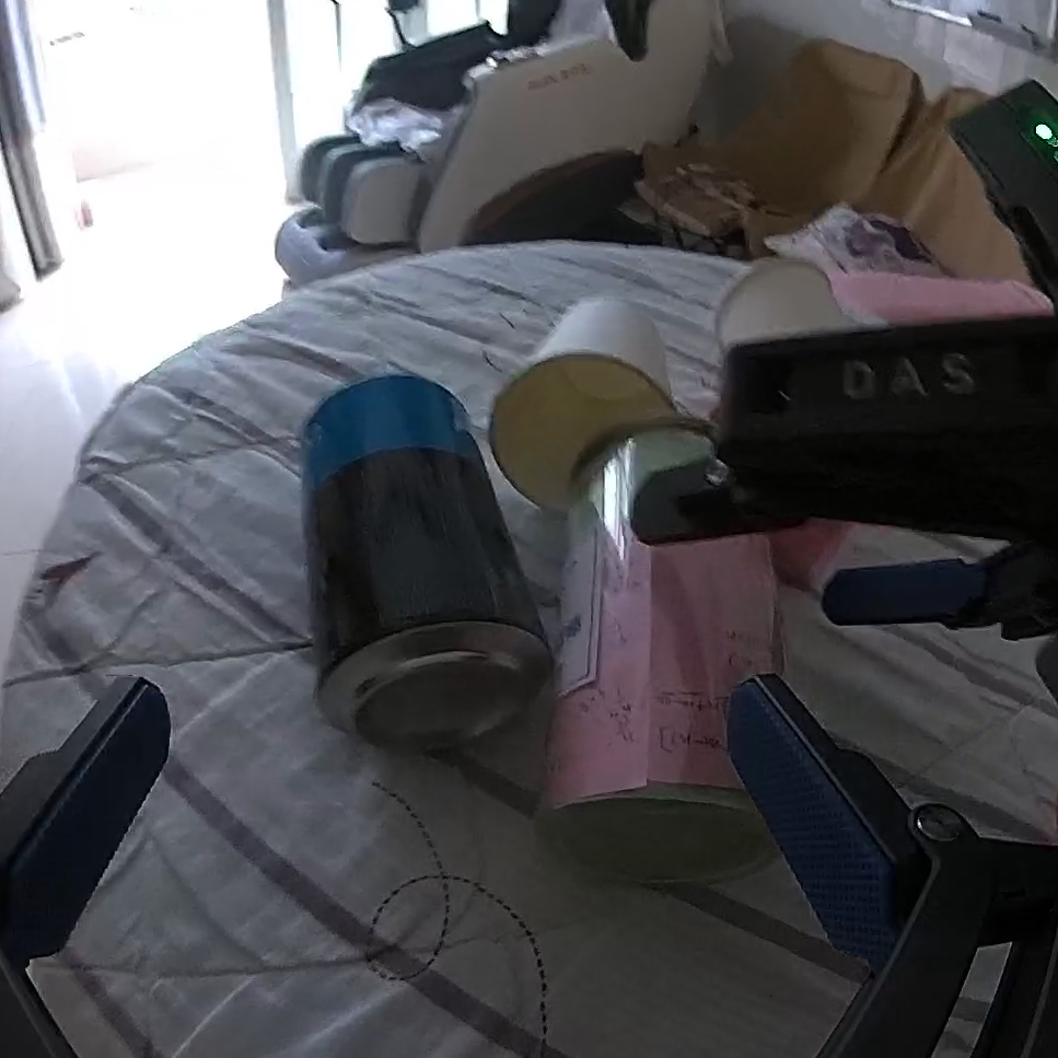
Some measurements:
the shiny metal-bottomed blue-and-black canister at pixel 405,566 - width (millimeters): 60
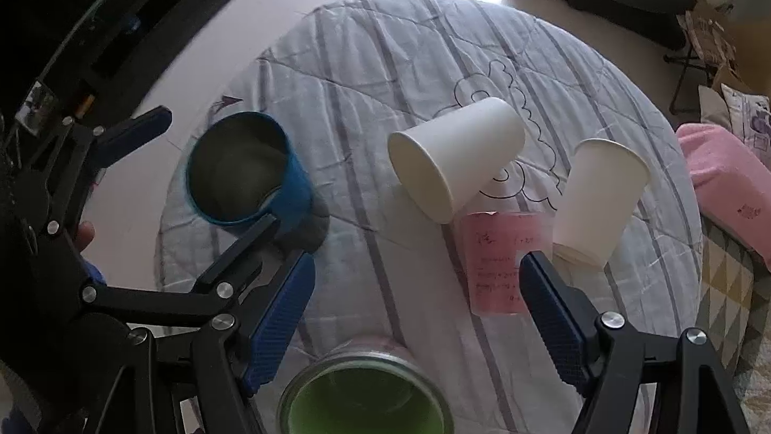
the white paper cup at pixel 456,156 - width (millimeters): 60
